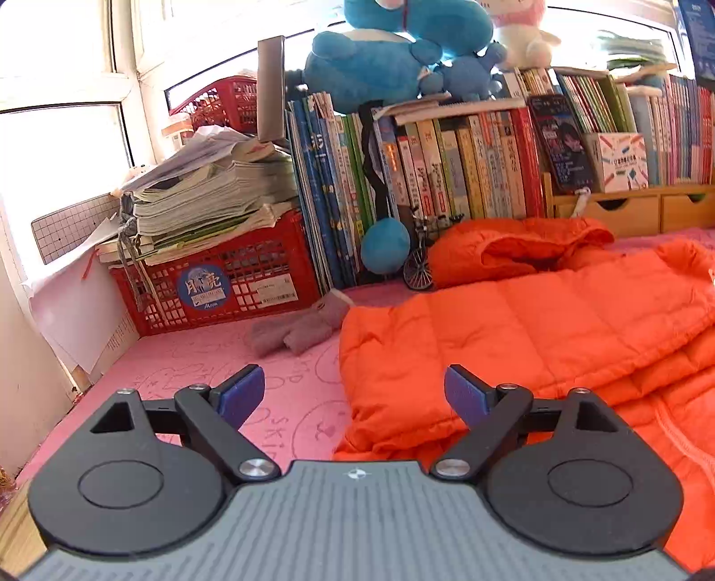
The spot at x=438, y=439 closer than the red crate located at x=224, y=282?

yes

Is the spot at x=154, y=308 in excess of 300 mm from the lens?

yes

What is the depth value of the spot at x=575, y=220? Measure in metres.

Close to 0.351 m.

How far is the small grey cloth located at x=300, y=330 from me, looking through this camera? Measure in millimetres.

Estimated at 381 mm.

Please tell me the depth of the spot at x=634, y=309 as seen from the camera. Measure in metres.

I'd estimate 0.193 m.

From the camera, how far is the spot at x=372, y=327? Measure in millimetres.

The spot at x=372, y=327 sits about 276 mm away.

